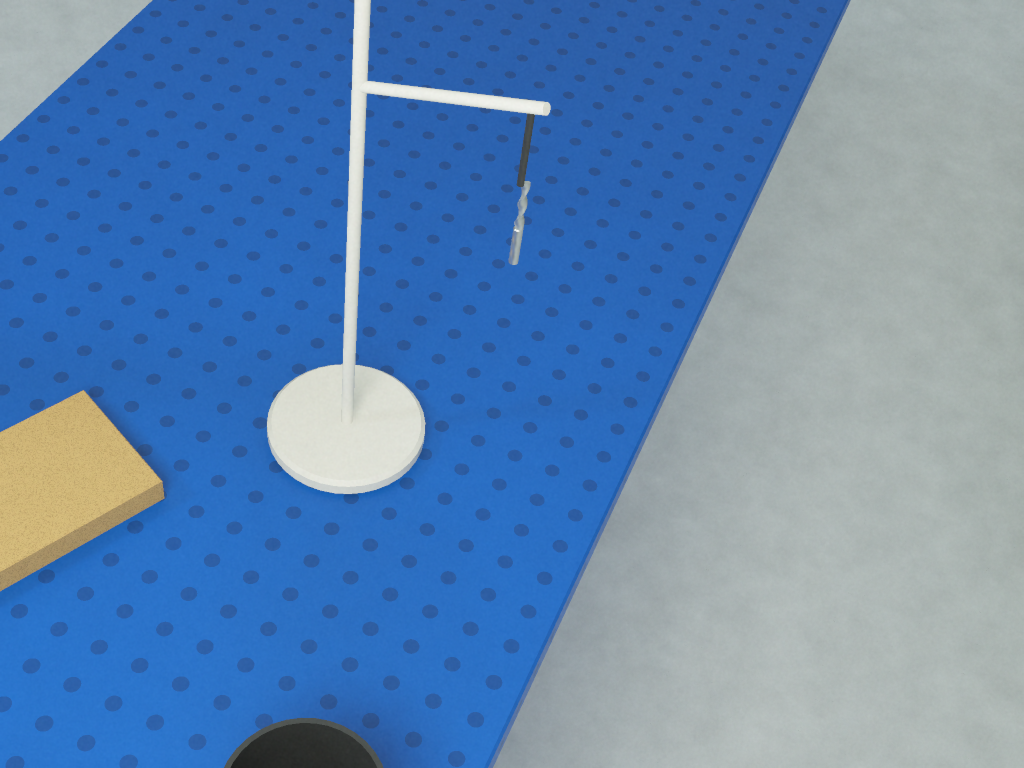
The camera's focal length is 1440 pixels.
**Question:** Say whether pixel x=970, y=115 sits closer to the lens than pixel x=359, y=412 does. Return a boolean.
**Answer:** False

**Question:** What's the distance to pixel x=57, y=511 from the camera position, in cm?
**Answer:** 89.8 cm

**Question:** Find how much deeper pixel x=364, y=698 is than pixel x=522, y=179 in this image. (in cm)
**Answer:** 12.6 cm

